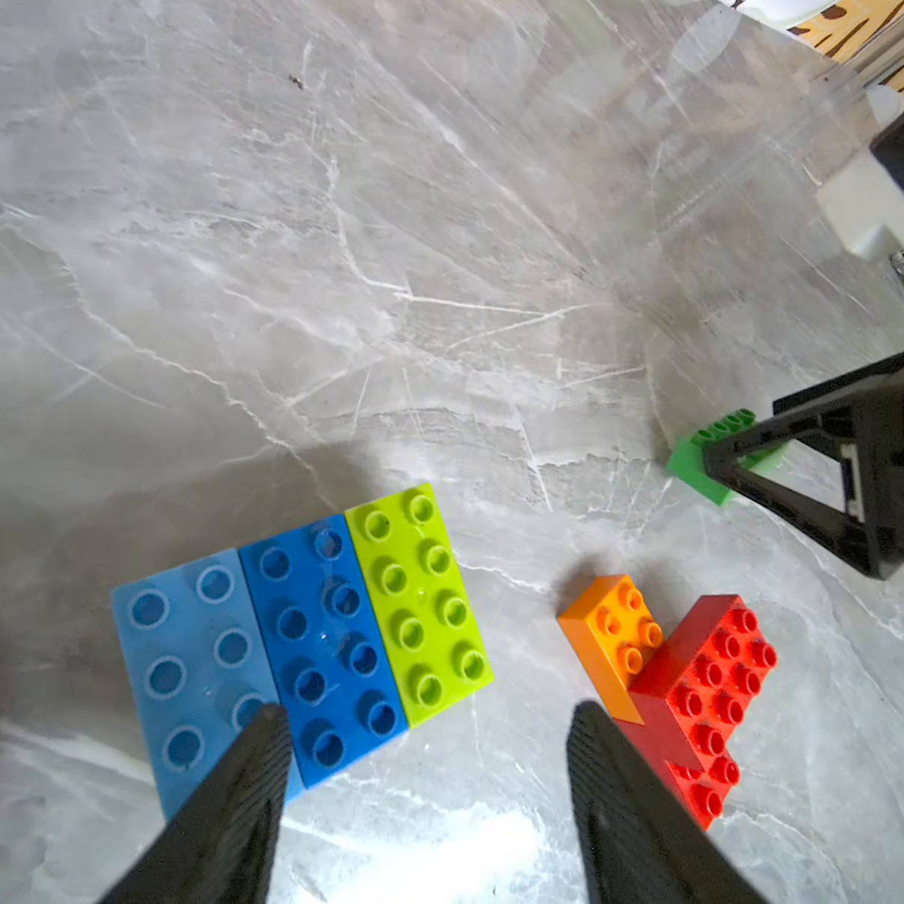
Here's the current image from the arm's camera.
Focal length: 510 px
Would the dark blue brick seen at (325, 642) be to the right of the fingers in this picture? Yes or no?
No.
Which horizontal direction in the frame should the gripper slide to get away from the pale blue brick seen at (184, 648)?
Right.
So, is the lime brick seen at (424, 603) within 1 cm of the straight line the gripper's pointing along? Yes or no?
No.
